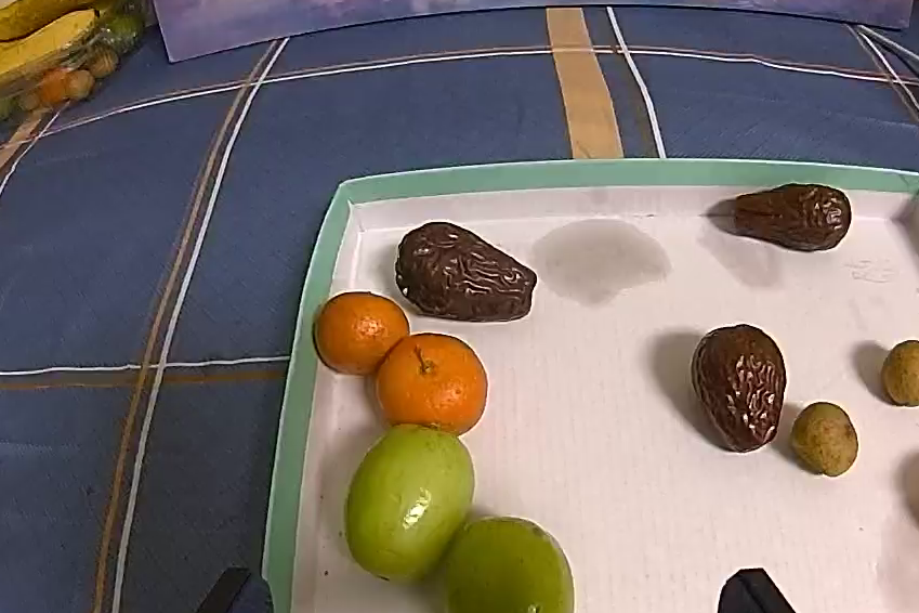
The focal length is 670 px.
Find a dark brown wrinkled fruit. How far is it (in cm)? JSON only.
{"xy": [737, 362], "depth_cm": 21.6}
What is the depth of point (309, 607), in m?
0.21
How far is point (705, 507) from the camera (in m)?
0.22
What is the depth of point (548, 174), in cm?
28.0
